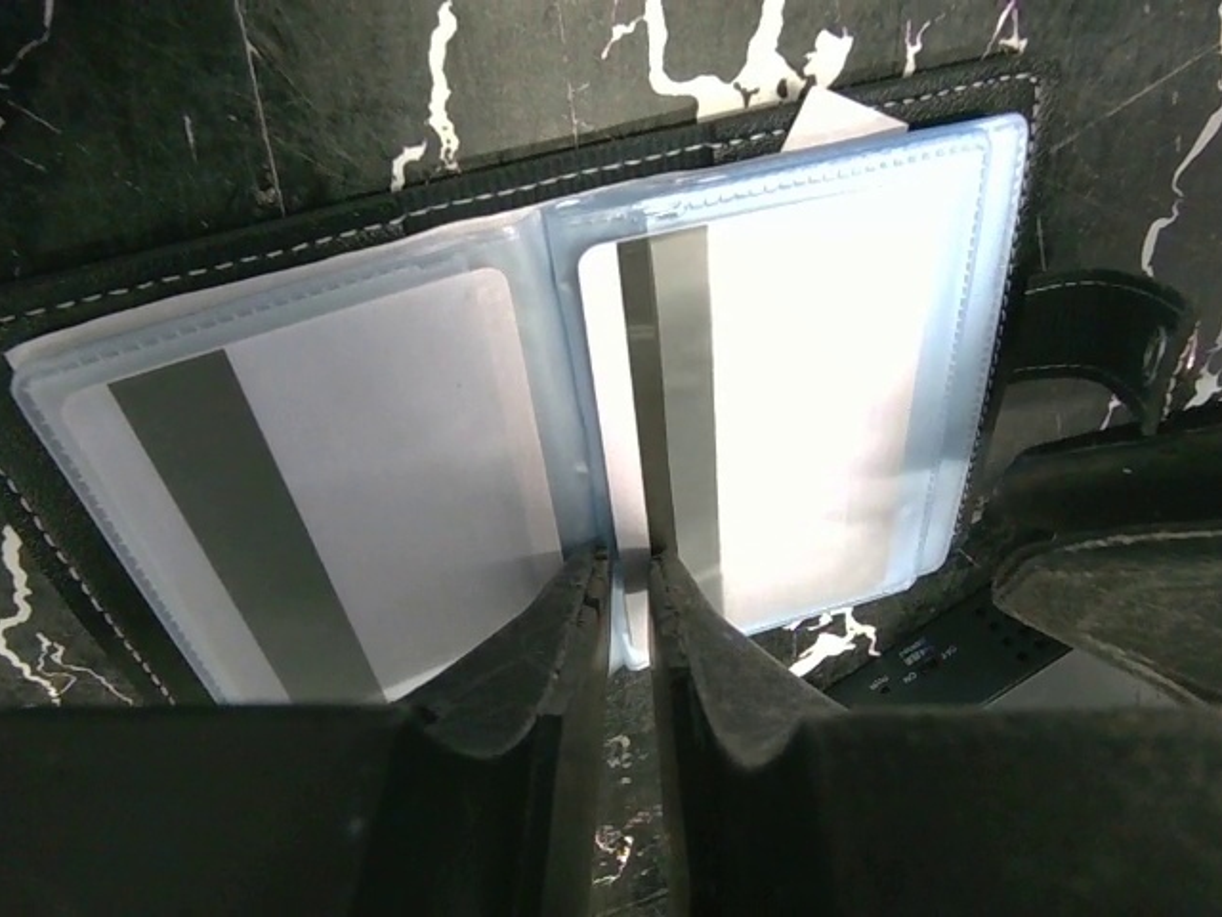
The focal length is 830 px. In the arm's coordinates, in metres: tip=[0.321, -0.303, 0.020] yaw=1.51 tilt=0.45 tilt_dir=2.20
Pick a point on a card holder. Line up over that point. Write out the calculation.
Card holder: pixel (48, 319)
Where the gripper would land: (624, 564)
Offset right in the picture ≈ -0.073 m
Offset up in the picture ≈ 0.058 m
Picture right, in the arm's axes = (cos(yaw), sin(yaw)) = (cos(1.51), sin(1.51)) = (0.061, 0.998)
Picture up, in the arm's axes = (-sin(yaw), cos(yaw)) = (-0.998, 0.061)
Move = offset right · picture right + offset up · picture up = -0.073 · (0.061, 0.998) + 0.058 · (-0.998, 0.061) = (-0.062, -0.069) m
Target = tip + move = (0.321, -0.303) + (-0.062, -0.069) = (0.259, -0.372) m
Distance to move = √((-0.062)² + (-0.069)²) = 0.093 m
Already lined up (within 0.02 m)? 0.093 ≥ 0.02, so no
